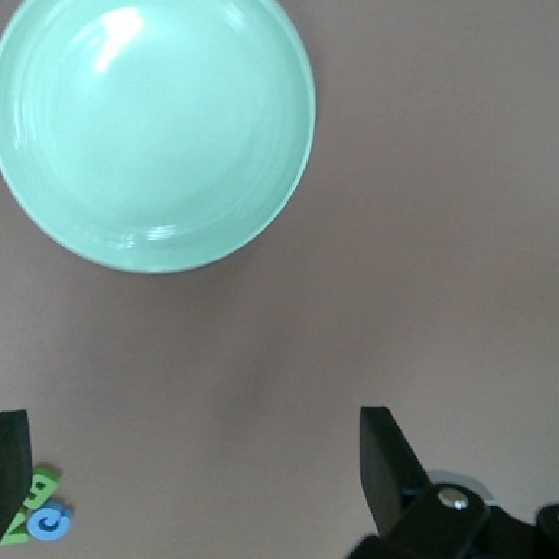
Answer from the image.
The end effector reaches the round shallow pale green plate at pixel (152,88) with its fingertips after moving 38 millimetres left, 117 millimetres up and 208 millimetres forward.
